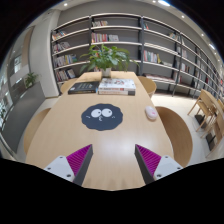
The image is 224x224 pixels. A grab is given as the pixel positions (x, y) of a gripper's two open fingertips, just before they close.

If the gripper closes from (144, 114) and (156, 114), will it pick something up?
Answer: Yes

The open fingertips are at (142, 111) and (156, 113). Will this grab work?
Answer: Yes

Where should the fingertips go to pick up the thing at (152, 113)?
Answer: [[143, 115], [158, 119]]

